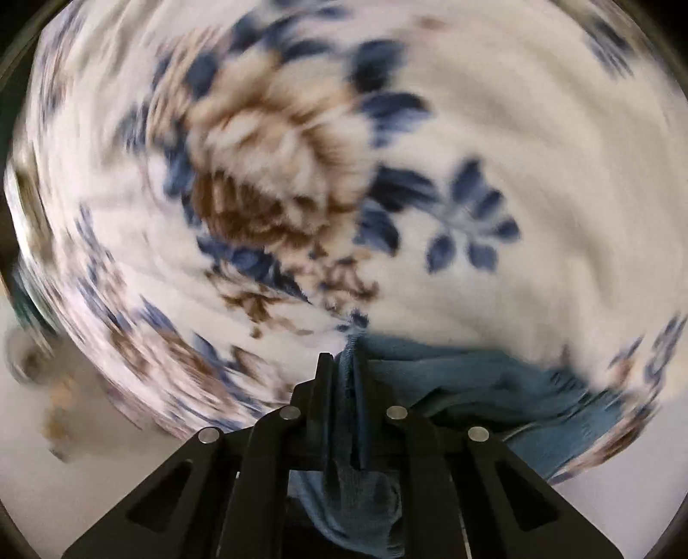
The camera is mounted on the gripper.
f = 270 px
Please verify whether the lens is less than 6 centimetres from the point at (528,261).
No.

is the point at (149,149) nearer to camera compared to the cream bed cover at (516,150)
No.

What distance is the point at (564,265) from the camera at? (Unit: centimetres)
Depth: 9.4 centimetres.

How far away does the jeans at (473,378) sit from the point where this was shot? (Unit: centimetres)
12.1 centimetres from the camera.

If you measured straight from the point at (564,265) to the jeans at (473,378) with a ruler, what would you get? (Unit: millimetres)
Roughly 74 millimetres in a straight line.

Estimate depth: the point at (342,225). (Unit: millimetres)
It's 114 millimetres away.

